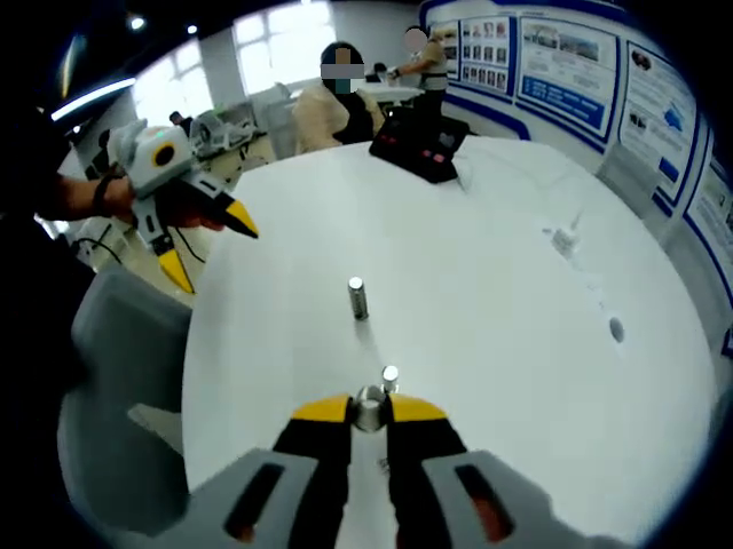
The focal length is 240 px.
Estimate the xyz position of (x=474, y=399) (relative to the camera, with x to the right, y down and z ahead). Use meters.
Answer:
(0.100, 0.112, 0.196)

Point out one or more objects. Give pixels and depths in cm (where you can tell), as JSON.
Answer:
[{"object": "spring", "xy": [370, 402]}, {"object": "table", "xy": [344, 206], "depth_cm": 40.0}]

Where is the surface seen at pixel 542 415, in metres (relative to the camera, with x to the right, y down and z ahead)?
(0.176, 0.135, 0.171)

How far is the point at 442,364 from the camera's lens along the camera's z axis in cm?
22.3

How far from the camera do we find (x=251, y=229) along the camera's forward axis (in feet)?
0.73

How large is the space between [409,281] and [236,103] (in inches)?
178.23

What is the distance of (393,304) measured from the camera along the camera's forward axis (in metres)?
0.27

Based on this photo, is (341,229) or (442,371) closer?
(442,371)

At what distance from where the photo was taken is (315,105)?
741 millimetres

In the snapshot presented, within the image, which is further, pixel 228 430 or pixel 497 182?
pixel 497 182

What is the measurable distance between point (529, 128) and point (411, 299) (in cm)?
266.5

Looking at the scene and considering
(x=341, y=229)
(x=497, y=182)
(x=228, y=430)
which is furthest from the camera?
(x=497, y=182)

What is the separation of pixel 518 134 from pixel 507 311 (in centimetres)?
274.1

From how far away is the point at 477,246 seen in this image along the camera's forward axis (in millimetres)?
320

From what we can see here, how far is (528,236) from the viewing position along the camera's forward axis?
0.33 metres

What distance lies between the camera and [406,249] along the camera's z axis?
0.32 m

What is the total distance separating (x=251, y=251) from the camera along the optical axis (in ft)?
1.14

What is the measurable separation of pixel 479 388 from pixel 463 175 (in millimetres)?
430
